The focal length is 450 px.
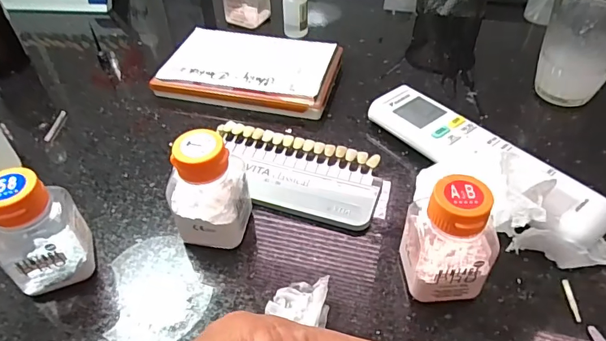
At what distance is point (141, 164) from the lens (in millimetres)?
343

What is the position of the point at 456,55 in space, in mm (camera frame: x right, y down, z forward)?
(196, -146, 573)

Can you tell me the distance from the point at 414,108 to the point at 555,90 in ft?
0.42

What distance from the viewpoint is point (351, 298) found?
261 mm

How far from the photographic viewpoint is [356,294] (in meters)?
0.26

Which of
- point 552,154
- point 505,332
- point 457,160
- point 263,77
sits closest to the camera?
point 505,332

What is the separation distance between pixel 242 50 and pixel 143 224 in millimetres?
193

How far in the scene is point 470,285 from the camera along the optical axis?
247mm

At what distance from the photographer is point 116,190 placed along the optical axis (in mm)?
323

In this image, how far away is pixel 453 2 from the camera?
519 millimetres

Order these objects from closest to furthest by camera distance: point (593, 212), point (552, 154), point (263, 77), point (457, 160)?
point (593, 212) → point (457, 160) → point (552, 154) → point (263, 77)

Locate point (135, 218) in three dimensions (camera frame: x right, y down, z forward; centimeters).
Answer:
(-11.4, 3.2, 30.6)

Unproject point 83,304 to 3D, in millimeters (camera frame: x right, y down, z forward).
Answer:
(-129, 79, 262)

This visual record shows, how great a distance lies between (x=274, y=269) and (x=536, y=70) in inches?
11.40

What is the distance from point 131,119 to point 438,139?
0.827 feet

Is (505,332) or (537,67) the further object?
(537,67)

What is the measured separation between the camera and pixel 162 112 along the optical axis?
38.7 cm

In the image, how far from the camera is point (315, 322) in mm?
248

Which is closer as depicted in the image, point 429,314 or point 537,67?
point 429,314

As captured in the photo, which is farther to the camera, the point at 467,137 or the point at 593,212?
the point at 467,137

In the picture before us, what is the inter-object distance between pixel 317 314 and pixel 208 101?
220 mm

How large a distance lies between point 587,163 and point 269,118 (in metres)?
0.25

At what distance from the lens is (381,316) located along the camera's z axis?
9.94 inches
